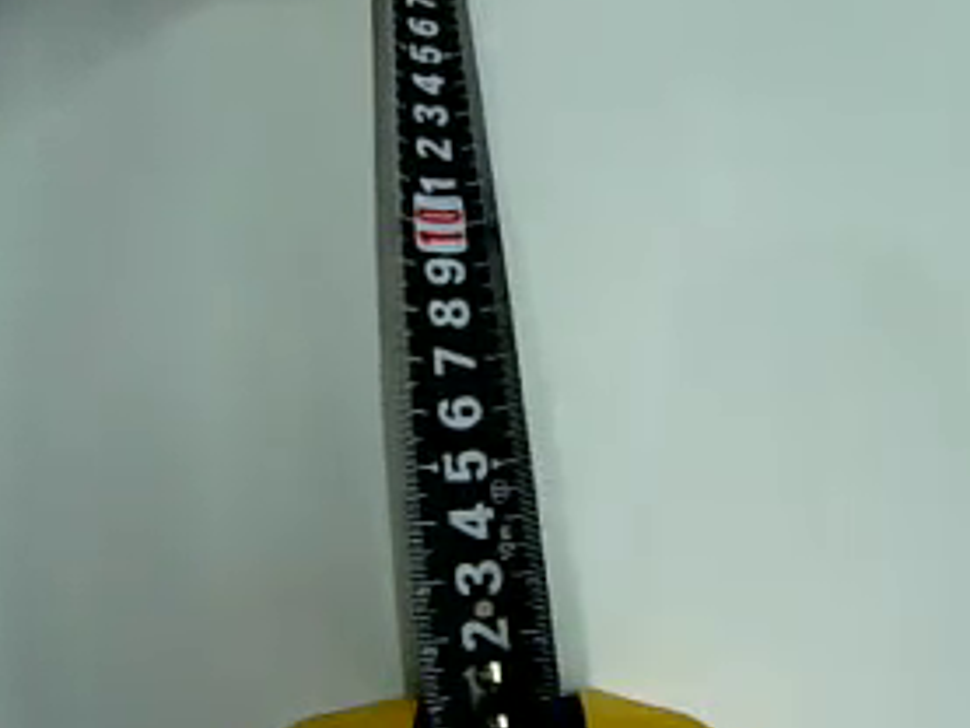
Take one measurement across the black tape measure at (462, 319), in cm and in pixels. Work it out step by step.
Physical size ≈ 2.0 cm
Endpoints: (397, 327), (509, 314)
Apparent size = √((509 - 397)² + (327 - 314)²) = 113 px
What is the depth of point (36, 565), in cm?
13.2
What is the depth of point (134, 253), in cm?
15.8
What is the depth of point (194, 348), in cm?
14.9
